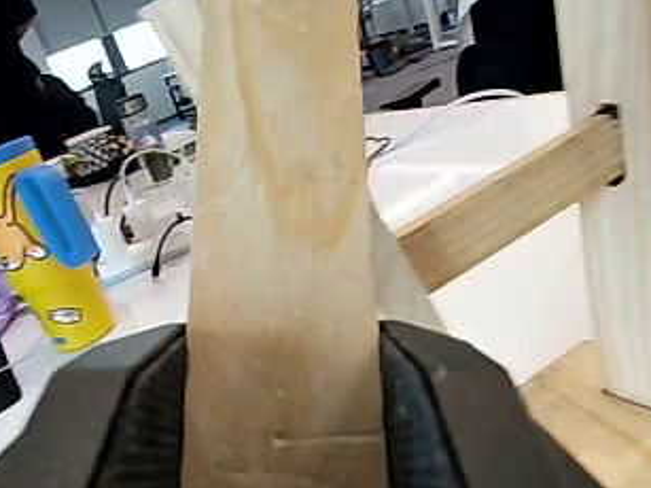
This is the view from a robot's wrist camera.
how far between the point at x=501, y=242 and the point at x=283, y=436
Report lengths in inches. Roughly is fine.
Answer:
About 6 in, straight-line.
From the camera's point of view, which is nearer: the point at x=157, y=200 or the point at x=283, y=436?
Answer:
The point at x=283, y=436 sits closer.
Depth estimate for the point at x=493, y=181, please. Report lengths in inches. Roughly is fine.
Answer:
Roughly 9 in.
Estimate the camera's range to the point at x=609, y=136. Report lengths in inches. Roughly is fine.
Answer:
Its depth is about 10 in.
